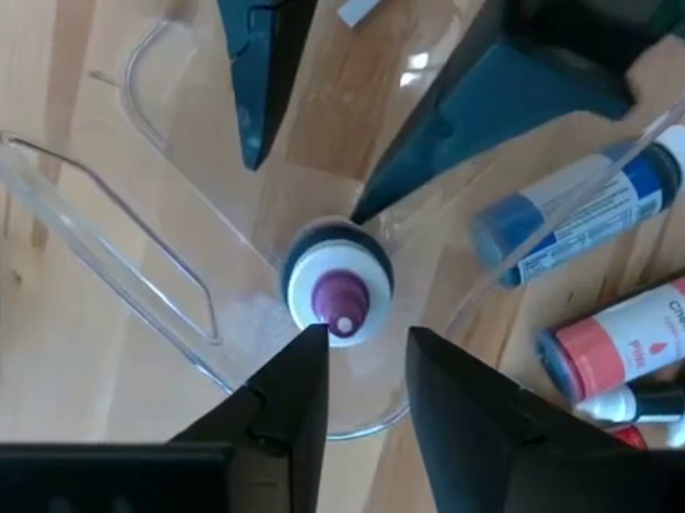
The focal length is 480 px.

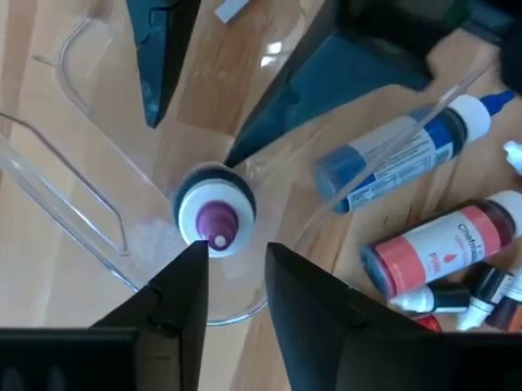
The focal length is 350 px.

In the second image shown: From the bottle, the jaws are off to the left as seen in the photo.
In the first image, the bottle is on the right.
